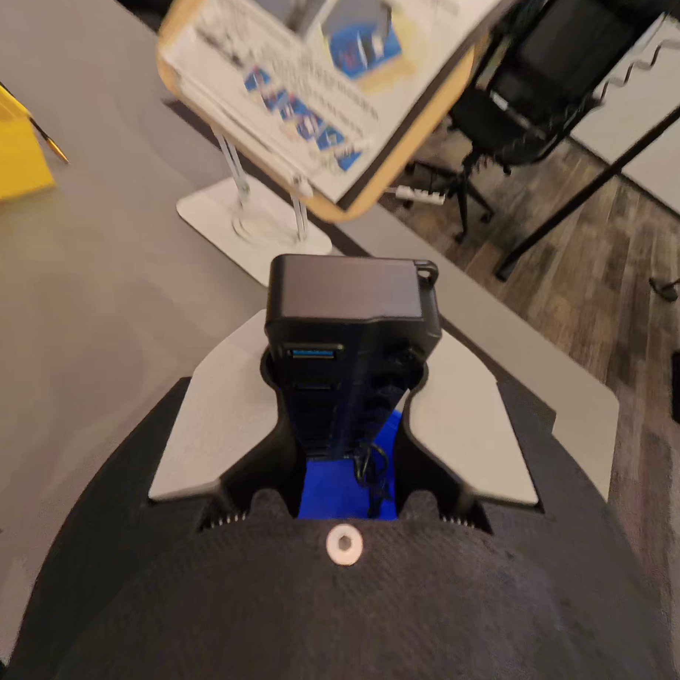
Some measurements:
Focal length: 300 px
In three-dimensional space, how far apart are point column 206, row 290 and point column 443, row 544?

45.2 cm.

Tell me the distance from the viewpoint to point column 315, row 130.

33.8 cm.

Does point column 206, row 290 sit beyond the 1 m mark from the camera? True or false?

False.

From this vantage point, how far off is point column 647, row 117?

288.9 cm.

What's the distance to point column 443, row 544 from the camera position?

4.9 cm.

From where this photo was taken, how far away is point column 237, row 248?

48.1 cm.

